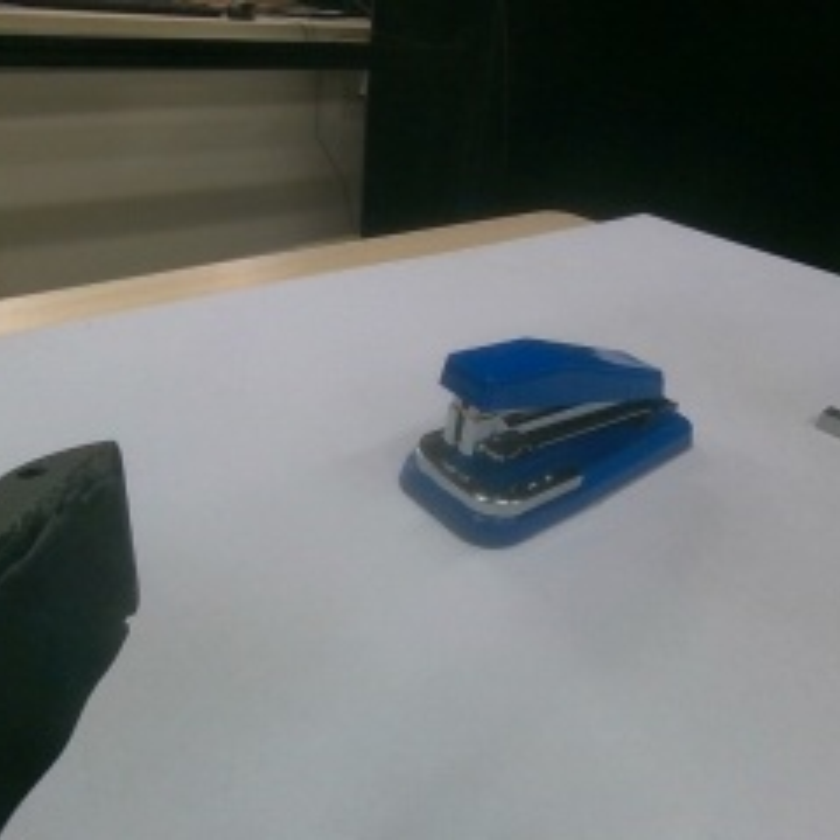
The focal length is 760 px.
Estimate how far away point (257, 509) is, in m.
0.276
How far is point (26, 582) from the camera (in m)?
0.068
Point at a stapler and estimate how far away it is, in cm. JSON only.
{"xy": [565, 425], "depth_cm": 29.6}
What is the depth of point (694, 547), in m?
0.279
